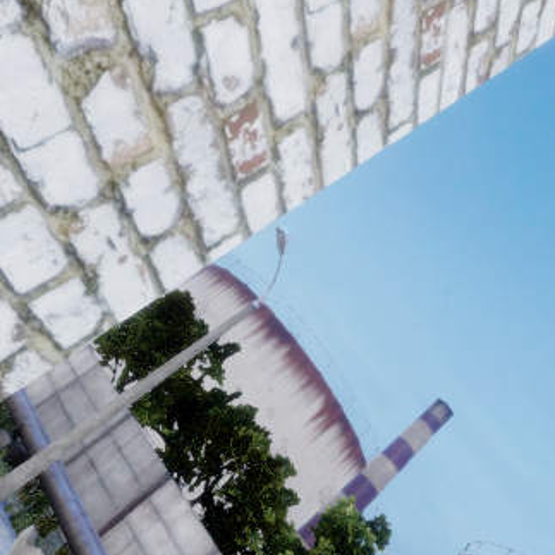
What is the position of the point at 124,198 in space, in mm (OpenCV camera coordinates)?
(-613, -333, 2225)

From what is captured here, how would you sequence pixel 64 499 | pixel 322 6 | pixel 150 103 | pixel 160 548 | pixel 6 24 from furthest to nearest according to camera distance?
1. pixel 160 548
2. pixel 64 499
3. pixel 322 6
4. pixel 150 103
5. pixel 6 24

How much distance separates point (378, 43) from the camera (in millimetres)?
2606

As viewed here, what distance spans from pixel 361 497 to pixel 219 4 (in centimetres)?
8157

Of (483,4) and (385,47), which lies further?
(483,4)

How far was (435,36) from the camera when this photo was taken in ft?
9.36

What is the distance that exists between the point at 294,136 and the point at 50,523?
61.9ft

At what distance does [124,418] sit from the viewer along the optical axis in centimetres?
2165

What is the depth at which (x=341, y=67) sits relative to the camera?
2542 mm

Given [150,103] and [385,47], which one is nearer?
[150,103]

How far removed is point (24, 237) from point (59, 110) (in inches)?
19.9

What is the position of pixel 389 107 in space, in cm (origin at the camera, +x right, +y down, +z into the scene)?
(63, -97, 296)

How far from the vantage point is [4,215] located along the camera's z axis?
1955 millimetres

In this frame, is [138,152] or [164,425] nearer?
[138,152]

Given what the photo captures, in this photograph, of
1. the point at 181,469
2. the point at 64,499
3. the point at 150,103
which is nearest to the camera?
the point at 150,103

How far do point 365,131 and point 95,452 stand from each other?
67.7ft

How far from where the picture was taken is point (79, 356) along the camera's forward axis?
23.9 m

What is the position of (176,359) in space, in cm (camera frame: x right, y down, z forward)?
(-300, 232, 1721)

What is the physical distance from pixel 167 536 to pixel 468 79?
18960mm

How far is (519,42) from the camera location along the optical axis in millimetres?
3443

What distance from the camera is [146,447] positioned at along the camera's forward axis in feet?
68.5

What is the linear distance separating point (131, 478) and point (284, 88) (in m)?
20.1

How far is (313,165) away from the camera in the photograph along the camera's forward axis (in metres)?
2.85
